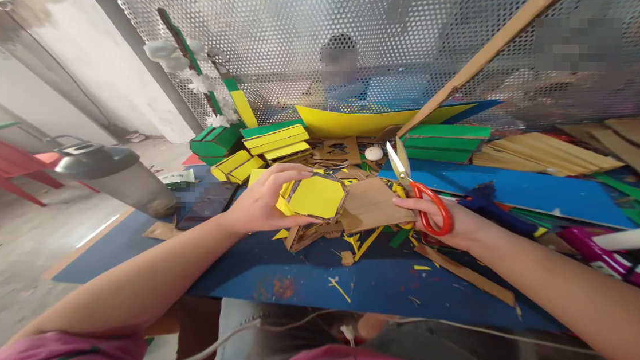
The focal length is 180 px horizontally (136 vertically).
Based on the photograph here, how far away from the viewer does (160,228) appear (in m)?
0.349

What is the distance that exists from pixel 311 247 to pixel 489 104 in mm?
519

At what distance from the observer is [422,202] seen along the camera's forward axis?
10.56 inches

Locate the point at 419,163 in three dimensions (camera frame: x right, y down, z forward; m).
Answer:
(0.266, -0.061, 0.499)

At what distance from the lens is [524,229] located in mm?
316

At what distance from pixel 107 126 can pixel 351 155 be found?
404.3 centimetres

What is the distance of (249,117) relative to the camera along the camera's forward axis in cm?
51.2

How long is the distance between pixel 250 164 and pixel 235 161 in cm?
4.0

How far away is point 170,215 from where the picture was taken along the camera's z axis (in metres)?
0.383

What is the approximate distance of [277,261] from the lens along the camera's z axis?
29.7cm

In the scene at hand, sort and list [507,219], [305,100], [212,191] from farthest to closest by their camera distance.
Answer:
[305,100] > [212,191] > [507,219]

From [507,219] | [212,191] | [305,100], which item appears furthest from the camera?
[305,100]

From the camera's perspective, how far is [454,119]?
1.575 ft

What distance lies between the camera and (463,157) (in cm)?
46.3

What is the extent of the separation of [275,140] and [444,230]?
0.434 meters

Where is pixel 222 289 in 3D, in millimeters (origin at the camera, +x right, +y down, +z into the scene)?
(-147, 215, 267)

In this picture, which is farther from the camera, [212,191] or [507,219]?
[212,191]

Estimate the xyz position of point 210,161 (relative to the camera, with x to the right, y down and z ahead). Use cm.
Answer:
(-31.1, -7.0, 49.3)

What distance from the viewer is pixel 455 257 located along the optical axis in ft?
0.961

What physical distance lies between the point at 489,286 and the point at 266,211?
329 millimetres

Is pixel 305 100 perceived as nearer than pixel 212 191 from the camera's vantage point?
No

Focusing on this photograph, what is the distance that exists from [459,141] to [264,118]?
2.223ft
